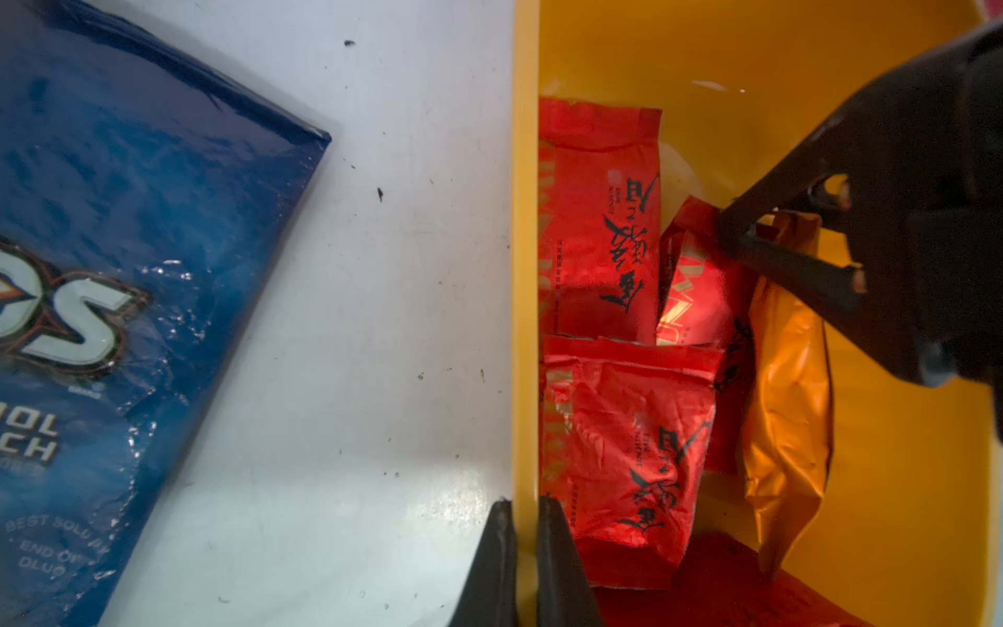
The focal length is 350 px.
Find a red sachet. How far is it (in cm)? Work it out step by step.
Position in the image: (628, 397)
Edges: (611, 587), (633, 343)
Apparent size = √((633 - 611)² + (587 - 343)²) = 245 px
Real size ≈ 8.1 cm
Distance from the camera = focal length · real size / apparent size = 350 · 8.1 / 245 = 11.6 cm
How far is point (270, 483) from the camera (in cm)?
12.4
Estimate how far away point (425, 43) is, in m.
0.132
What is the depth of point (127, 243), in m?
0.103
